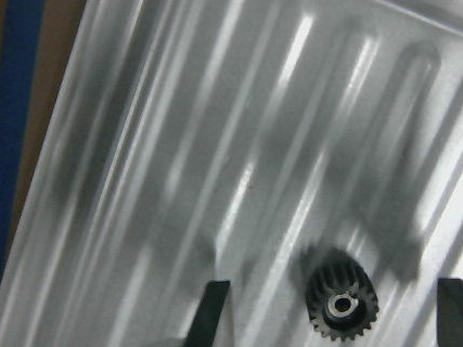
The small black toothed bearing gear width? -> 0.021 metres
